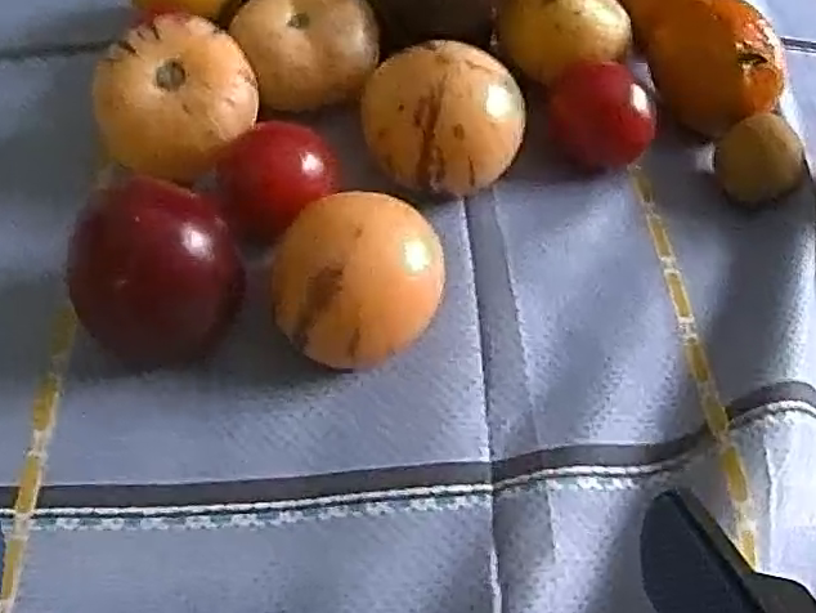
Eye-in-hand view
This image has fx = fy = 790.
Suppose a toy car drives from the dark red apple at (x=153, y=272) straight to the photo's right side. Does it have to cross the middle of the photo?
yes
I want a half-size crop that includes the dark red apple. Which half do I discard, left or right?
right
